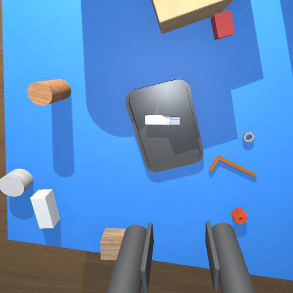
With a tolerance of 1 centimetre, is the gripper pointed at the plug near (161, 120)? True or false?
false
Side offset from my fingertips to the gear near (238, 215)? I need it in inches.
4.6 inches right or so.
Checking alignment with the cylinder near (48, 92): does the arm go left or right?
From what I can see, left.
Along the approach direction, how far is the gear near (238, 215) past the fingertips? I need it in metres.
0.249 metres more.
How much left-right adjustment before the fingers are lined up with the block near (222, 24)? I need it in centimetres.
It comes to 6.1 centimetres right.
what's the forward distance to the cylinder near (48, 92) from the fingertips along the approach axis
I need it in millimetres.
204 millimetres along the approach axis.
